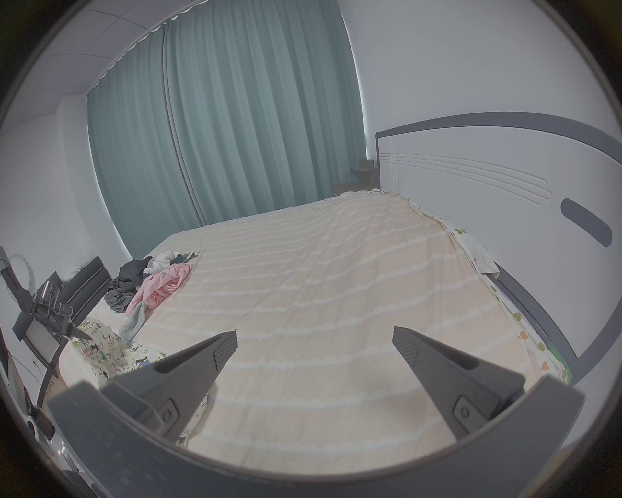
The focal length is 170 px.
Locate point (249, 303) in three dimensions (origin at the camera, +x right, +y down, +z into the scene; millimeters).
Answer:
(-179, 160, 464)

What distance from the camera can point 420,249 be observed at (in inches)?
15.36

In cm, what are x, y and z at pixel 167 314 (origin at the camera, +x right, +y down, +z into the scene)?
(-50.3, 23.0, 45.7)

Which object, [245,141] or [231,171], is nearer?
[245,141]

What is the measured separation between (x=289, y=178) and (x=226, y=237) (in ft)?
2.651

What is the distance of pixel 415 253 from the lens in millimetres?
388

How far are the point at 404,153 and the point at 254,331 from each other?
1049 millimetres

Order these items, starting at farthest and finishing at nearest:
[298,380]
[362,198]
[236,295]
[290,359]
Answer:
[362,198]
[236,295]
[290,359]
[298,380]

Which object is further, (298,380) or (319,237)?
(319,237)

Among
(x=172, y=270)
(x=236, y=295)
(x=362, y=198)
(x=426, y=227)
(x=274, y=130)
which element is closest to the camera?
(x=426, y=227)

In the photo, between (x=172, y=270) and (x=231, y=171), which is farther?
(x=231, y=171)

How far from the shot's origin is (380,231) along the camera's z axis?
0.507 metres

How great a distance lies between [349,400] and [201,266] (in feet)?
2.609

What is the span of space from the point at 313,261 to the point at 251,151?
1288mm

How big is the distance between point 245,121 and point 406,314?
1.679m

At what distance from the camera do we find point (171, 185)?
136.5 cm

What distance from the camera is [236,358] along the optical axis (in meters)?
0.317

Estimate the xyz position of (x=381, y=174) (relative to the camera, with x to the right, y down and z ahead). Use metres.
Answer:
(0.529, -0.549, 1.131)

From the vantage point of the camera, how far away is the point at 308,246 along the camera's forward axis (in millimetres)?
674

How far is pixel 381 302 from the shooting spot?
33.7 centimetres

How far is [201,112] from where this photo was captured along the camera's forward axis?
3.525 ft

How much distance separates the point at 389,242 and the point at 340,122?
4.540ft

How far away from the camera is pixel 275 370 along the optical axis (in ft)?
0.938
